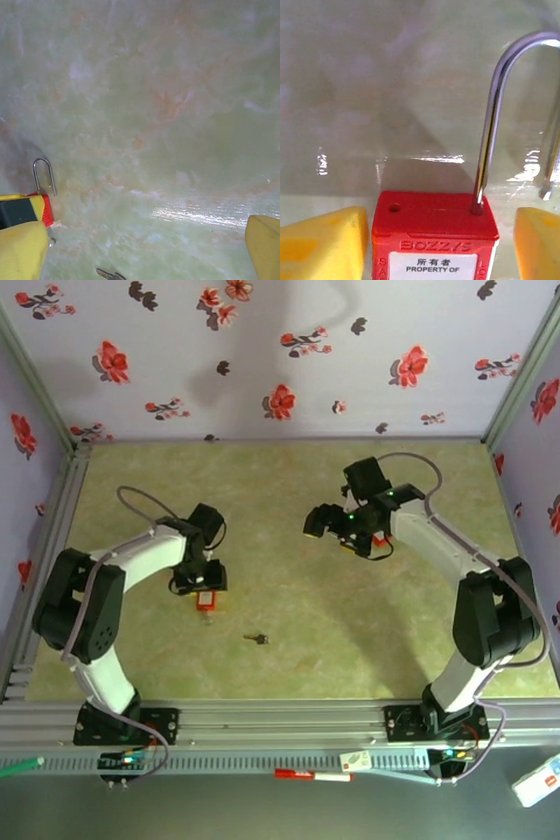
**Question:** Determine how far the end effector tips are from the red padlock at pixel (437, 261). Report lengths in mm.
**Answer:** 17

